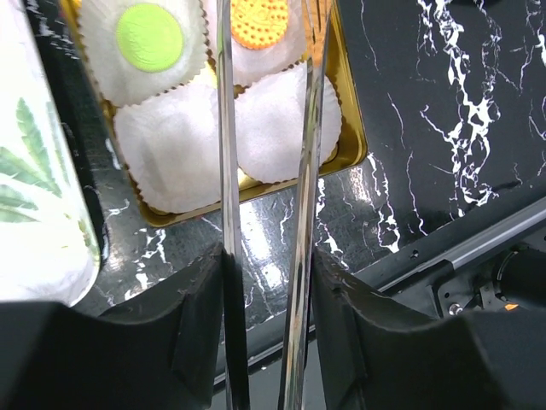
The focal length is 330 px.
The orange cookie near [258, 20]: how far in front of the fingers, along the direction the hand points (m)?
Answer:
Approx. 0.182 metres.
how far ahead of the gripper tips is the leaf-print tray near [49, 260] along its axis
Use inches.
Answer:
Approx. 1.9 inches.
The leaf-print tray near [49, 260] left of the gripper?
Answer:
yes
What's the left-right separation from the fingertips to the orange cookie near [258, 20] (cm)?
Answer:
Best guess: 1.1 centimetres to the left.
